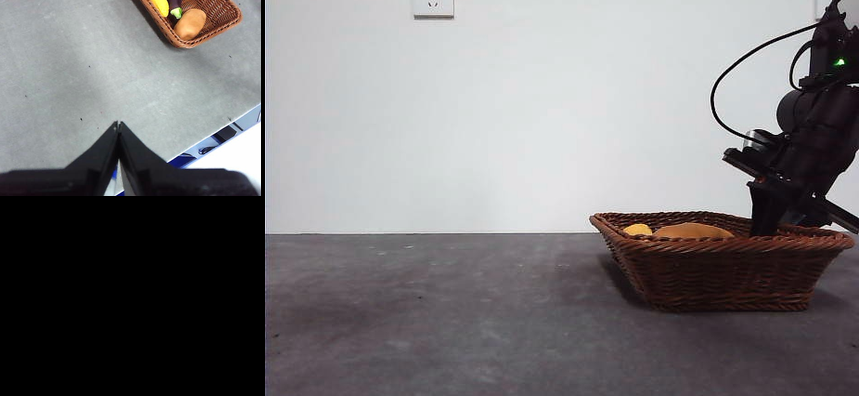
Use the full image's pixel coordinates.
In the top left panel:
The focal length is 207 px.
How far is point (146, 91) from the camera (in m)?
0.456
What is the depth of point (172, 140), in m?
0.419
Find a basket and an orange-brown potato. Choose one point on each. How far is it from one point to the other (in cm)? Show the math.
Basket: at (210, 32), depth: about 42.9 cm
Orange-brown potato: at (190, 24), depth: about 46.3 cm
Gap across the image: about 4.1 cm
Depth gap = 46.3 - 42.9 = 3.4 cm
Distance = sqrt(gap across the image^2 + depth gap^2) = sqrt(4.1^2 + 3.4^2) = 5.3 cm
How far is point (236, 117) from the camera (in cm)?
45.0
